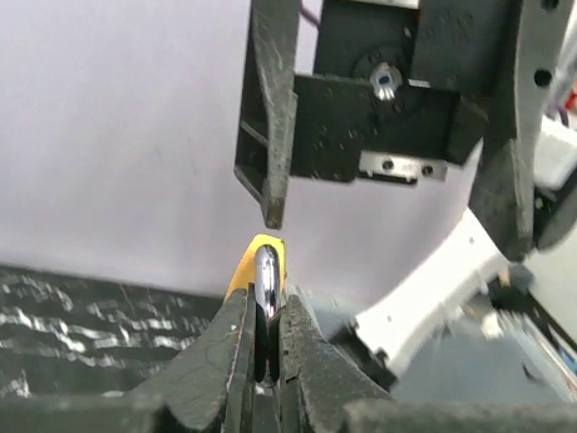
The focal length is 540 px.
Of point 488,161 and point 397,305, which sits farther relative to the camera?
point 397,305

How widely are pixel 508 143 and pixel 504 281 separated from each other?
2734mm

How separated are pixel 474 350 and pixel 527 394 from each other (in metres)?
0.104

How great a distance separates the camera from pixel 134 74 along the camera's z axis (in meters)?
0.659

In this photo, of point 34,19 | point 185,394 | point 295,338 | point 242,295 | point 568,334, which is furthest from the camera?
point 568,334

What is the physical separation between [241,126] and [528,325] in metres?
0.971

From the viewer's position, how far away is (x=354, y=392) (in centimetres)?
8.0

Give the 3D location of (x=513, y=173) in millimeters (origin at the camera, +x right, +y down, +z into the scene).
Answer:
(85, -16, 208)

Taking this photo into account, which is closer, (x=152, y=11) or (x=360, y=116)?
(x=360, y=116)

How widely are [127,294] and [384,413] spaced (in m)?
0.758

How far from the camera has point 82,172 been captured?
705mm

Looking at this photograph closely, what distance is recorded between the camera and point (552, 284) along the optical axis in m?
2.761

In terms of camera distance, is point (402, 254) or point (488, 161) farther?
point (402, 254)

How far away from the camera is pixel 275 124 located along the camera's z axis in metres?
0.207

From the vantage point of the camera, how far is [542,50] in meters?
0.230

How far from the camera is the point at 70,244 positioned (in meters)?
0.749

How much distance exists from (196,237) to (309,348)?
0.700m

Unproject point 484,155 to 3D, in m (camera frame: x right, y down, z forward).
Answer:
(0.086, -0.027, 0.240)

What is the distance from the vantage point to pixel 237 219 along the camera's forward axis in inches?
30.87

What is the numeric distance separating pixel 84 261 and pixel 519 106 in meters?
0.670

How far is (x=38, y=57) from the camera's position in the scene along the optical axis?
62.8cm

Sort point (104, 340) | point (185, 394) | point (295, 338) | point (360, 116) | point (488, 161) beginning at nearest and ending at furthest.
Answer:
point (185, 394)
point (295, 338)
point (488, 161)
point (360, 116)
point (104, 340)

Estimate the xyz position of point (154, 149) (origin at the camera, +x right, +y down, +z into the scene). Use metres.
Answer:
(-0.176, -0.087, 0.710)
